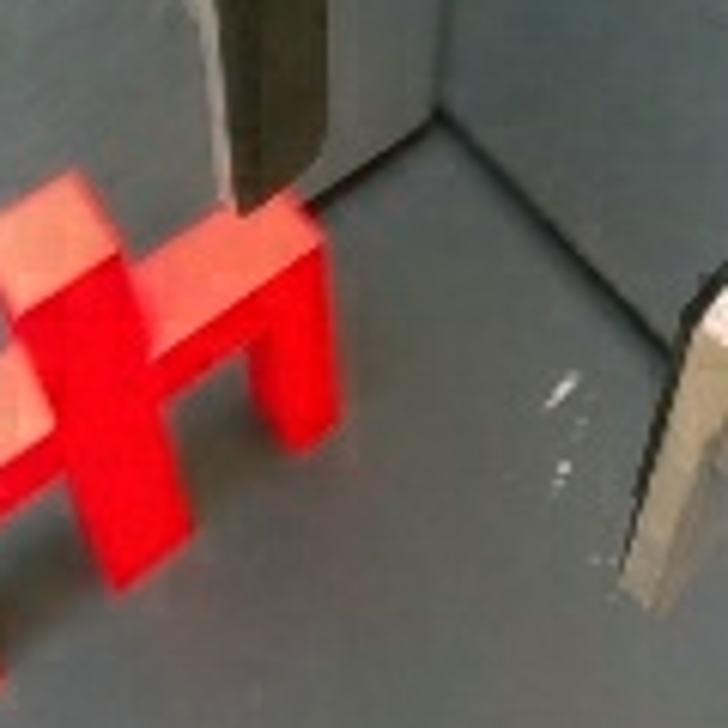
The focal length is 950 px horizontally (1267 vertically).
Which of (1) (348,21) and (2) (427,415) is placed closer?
(2) (427,415)

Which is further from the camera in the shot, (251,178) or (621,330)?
(621,330)

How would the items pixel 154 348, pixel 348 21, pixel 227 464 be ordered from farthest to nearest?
1. pixel 348 21
2. pixel 227 464
3. pixel 154 348

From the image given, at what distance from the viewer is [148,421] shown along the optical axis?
0.964 ft

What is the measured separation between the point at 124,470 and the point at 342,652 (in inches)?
3.22

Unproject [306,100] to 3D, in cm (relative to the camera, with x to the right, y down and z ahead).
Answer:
(-1.0, -3.5, 17.8)

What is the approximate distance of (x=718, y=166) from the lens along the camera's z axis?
1.166ft

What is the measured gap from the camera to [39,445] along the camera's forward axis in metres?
0.271

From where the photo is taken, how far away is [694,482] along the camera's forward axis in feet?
0.409

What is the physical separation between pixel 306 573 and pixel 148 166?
14.0cm

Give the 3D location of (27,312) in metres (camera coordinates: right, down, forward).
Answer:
(-0.087, -0.010, 0.250)

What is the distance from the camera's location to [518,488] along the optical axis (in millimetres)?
336

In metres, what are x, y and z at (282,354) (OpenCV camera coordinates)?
(-0.027, -0.002, 0.321)

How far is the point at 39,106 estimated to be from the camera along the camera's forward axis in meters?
0.364

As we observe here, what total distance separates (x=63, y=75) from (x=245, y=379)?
0.352 feet

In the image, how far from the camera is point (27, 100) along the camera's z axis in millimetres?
362

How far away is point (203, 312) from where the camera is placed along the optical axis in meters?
0.293

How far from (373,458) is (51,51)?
0.164 m

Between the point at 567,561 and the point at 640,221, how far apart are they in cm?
11.2

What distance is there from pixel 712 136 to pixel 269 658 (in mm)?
216

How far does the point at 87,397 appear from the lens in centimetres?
27.5

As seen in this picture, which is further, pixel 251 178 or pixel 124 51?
pixel 124 51

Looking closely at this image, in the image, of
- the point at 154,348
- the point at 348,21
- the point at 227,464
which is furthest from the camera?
the point at 348,21
